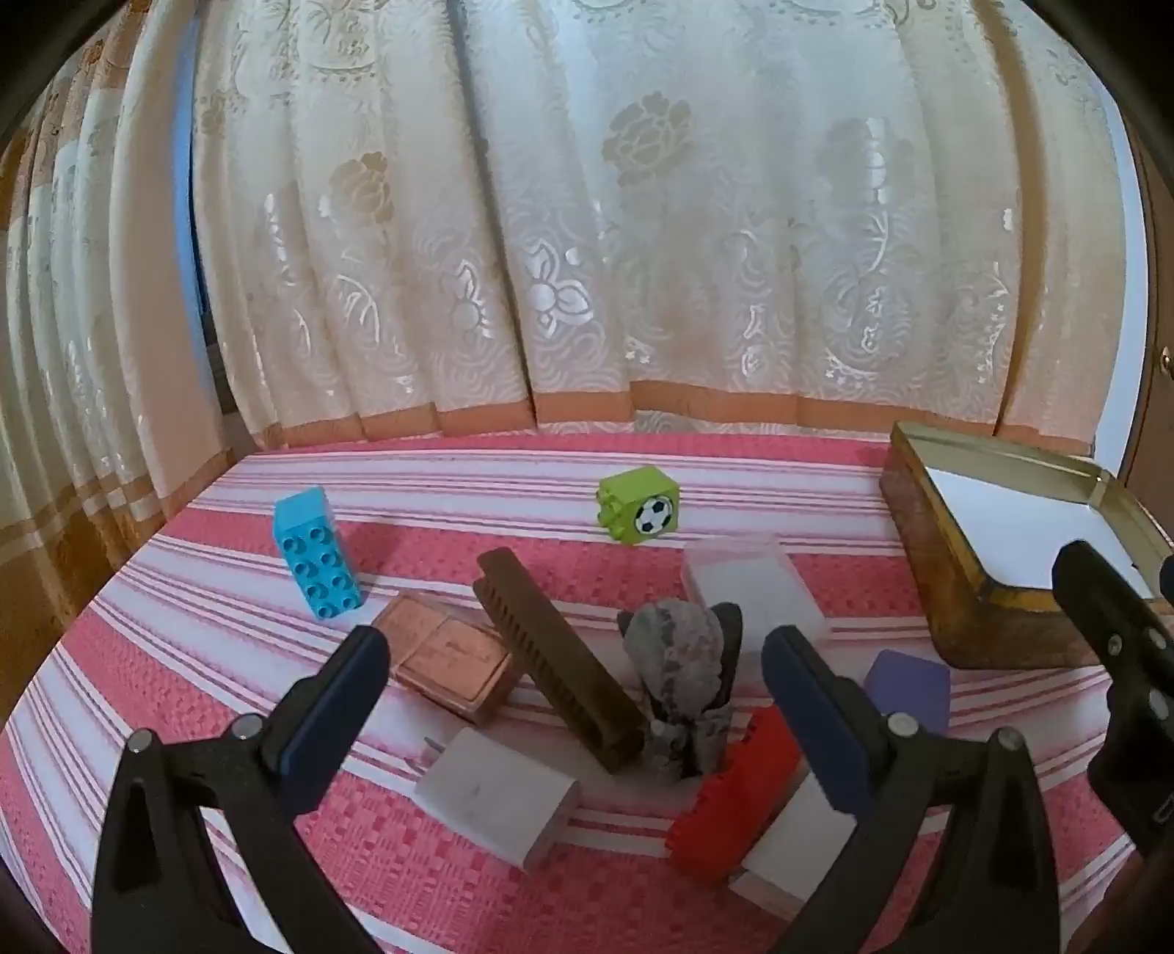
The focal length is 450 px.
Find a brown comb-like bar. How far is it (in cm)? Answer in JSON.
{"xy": [558, 668], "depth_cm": 15.3}
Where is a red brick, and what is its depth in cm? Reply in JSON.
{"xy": [742, 793], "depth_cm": 10.6}
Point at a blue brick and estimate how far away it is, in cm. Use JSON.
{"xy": [318, 552], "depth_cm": 20.7}
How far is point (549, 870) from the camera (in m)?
0.113
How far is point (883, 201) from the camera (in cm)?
24.1
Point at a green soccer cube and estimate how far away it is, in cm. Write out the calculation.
Pixel: (639, 507)
Endpoints: (597, 517), (679, 493)
Size in pixels = √((679 − 597)² + (517 − 493)²) = 85 px
Actual size ≈ 5.1 cm
Distance = focal length × actual size / size in pixels = 450 × 5.1 / 85 = 27.0 cm
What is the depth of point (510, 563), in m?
0.183
